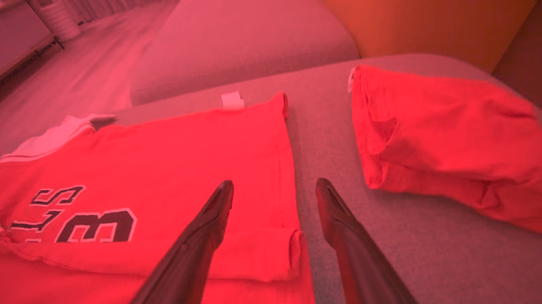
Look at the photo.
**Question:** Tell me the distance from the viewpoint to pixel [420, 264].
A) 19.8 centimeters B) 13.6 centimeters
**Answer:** B

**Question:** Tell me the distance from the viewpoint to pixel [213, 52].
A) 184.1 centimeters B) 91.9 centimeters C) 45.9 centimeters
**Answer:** C

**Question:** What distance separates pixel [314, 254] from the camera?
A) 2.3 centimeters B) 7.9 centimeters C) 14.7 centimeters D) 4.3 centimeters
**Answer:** C

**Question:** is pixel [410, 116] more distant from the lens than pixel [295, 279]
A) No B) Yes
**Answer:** B

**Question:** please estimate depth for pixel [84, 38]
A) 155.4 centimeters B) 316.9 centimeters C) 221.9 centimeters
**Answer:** C

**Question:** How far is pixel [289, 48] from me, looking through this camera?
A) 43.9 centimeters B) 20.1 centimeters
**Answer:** A

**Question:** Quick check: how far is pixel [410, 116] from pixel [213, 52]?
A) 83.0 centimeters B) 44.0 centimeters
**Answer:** B

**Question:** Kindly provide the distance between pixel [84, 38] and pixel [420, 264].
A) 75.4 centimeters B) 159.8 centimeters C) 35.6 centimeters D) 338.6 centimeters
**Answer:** D

